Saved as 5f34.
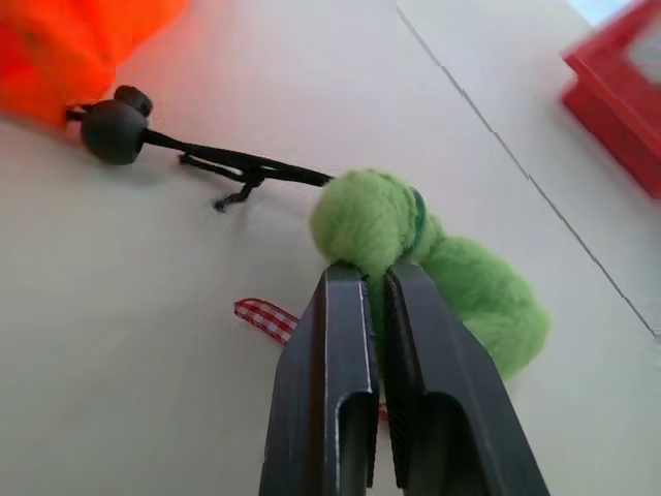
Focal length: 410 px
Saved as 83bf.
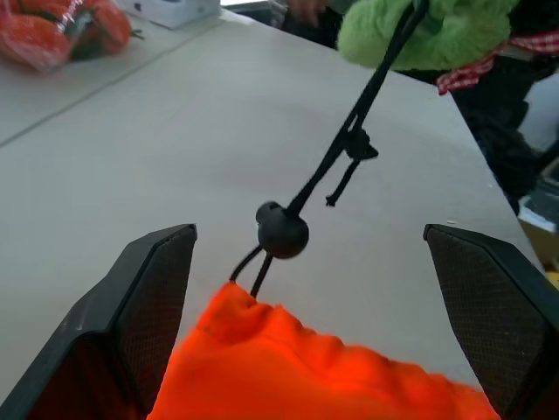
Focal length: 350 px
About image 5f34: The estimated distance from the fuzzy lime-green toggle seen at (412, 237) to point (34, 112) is 0.114 metres.
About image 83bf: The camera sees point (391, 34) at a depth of 0.124 metres.
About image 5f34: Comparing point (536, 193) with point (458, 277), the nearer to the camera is point (458, 277).
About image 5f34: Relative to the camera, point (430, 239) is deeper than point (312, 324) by 0.040 metres.
